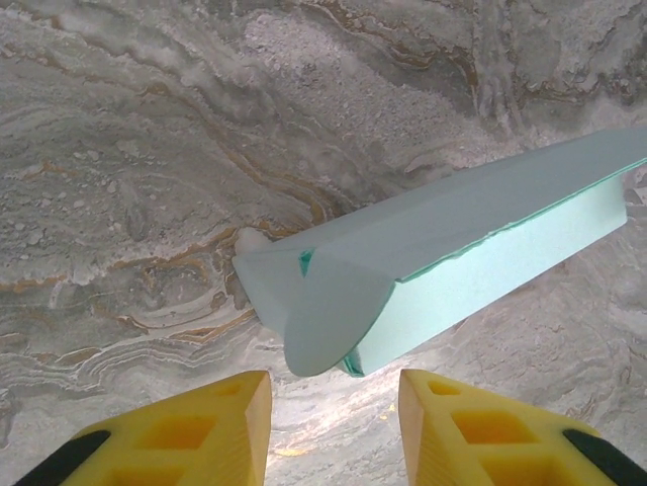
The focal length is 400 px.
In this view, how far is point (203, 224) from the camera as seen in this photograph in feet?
0.665

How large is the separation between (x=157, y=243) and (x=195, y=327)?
4.6 centimetres

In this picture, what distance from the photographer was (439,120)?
0.268 metres

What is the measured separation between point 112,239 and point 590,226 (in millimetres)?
209

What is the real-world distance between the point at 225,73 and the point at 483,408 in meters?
0.205

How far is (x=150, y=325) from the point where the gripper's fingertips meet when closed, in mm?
130

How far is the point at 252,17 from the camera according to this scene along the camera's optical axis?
8.73 inches

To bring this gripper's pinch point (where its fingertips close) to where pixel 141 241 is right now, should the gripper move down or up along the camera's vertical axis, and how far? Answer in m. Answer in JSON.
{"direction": "up", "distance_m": 0.036}

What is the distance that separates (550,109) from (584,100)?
0.045 metres

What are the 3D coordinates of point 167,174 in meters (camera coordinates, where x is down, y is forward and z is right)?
(-0.034, 0.198, -0.081)

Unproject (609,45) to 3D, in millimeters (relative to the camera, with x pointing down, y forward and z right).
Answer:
(-177, 351, 251)

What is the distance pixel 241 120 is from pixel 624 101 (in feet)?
1.143

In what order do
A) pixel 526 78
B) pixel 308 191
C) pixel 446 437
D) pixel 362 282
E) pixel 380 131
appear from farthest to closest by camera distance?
pixel 526 78, pixel 380 131, pixel 308 191, pixel 362 282, pixel 446 437

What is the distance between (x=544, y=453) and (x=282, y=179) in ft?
0.610

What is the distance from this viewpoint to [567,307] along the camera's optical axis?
30.3cm

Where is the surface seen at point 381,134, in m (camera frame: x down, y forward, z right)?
(-0.069, 0.249, 0.033)

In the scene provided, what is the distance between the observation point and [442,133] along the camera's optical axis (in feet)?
0.881

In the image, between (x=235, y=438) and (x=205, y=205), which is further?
(x=205, y=205)

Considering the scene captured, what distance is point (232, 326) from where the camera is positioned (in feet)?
0.670

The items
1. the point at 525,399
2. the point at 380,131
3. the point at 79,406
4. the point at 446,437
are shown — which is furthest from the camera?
the point at 525,399

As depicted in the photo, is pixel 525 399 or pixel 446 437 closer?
pixel 446 437

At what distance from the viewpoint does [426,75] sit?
0.267 meters

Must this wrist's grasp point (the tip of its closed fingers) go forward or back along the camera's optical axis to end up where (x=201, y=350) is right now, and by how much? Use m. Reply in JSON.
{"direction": "forward", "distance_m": 0.105}

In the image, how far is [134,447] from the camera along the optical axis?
6.0 centimetres

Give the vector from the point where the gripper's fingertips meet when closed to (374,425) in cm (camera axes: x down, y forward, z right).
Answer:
(7.2, 13.9, 2.6)

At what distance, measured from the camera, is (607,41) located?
1.149 ft

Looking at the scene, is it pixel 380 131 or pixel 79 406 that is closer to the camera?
pixel 79 406
